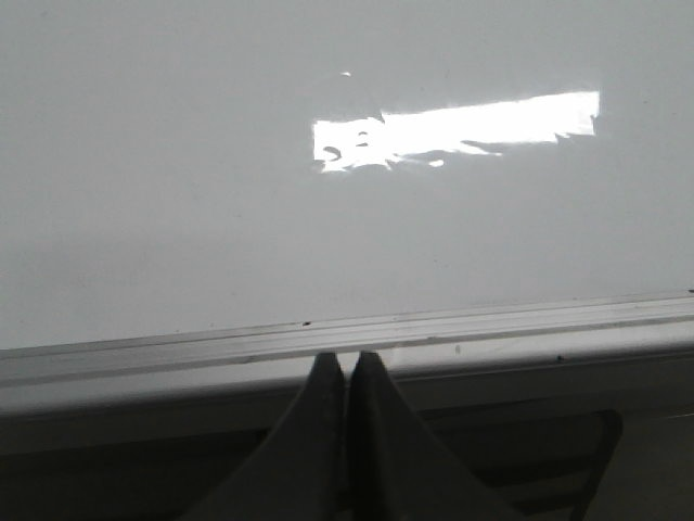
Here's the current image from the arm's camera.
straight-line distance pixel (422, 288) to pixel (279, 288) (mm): 51
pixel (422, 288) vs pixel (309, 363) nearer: pixel (309, 363)
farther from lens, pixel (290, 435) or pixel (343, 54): pixel (343, 54)
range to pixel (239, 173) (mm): 196
